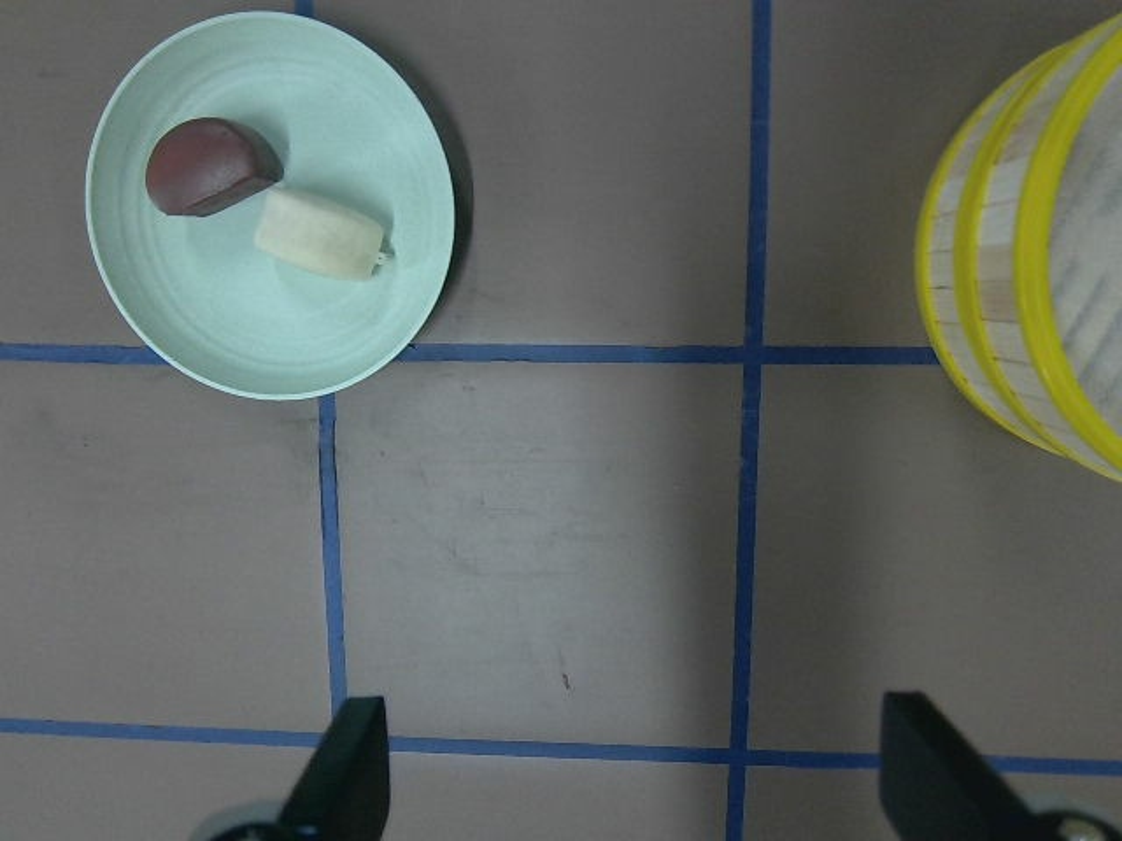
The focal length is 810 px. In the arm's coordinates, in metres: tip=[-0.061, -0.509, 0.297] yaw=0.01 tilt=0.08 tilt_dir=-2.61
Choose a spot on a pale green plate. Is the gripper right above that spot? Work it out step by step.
Pale green plate: pixel (258, 328)
Spot straight below the gripper: (626, 446)
Gap right in the picture ≈ -0.208 m
Gap up in the picture ≈ 0.068 m
Picture right, in the arm's axes = (cos(yaw), sin(yaw)) = (cos(0.01), sin(0.01)) = (1.000, 0.010)
Picture up, in the arm's axes = (-sin(yaw), cos(yaw)) = (-0.010, 1.000)
Move = gap right × picture right + gap up × picture up = -0.208 × (1.000, 0.010) + 0.068 × (-0.010, 1.000) = (-0.209, 0.066) m
New position = tip + move = (-0.061, -0.509) + (-0.209, 0.066) = (-0.270, -0.443) m
Length of the move = √((-0.209)² + 0.066²) = 0.219 m
Lined up (within 0.02 m)? 0.219 ≥ 0.02, so no
